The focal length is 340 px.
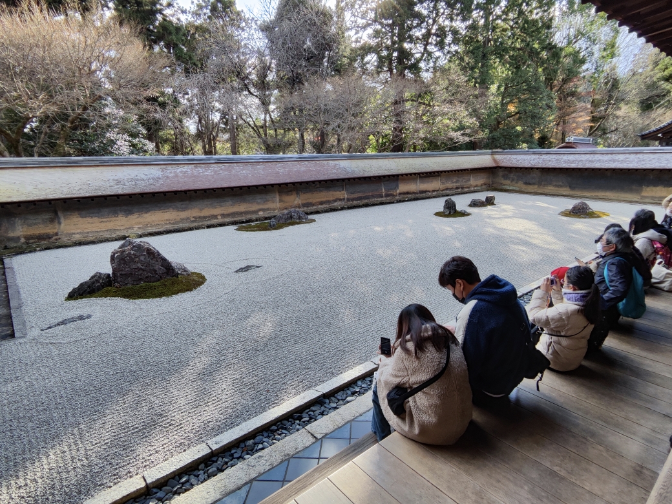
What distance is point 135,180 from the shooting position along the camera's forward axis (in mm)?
8125

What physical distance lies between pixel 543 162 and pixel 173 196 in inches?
515

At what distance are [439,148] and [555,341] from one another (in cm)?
1693

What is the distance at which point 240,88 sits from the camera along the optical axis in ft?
47.8

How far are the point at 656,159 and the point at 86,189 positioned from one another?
1593 centimetres

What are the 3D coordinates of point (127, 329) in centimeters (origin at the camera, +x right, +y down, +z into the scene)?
(-229, 86, 374)

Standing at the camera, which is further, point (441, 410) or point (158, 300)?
point (158, 300)

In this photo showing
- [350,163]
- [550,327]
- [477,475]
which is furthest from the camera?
[350,163]

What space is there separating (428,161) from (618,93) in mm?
16596

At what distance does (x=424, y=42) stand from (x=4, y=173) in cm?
1664

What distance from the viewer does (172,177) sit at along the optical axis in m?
8.66

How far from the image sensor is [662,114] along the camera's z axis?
18828 mm

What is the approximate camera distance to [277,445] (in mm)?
2135

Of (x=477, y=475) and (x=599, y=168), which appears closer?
(x=477, y=475)

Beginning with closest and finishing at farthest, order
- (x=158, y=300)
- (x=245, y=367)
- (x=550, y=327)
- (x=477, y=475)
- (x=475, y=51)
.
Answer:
(x=477, y=475), (x=550, y=327), (x=245, y=367), (x=158, y=300), (x=475, y=51)

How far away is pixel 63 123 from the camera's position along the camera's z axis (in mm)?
10188

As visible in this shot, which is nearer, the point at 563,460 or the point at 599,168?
the point at 563,460

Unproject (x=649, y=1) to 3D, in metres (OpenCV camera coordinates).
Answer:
(2.18, -1.75, 2.37)

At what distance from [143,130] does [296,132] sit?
658 cm

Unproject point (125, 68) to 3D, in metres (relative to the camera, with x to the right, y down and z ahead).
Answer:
(-6.43, -5.60, 10.38)

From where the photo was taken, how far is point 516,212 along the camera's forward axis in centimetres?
984

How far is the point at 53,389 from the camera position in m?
2.77

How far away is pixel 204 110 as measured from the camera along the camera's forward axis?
13945mm
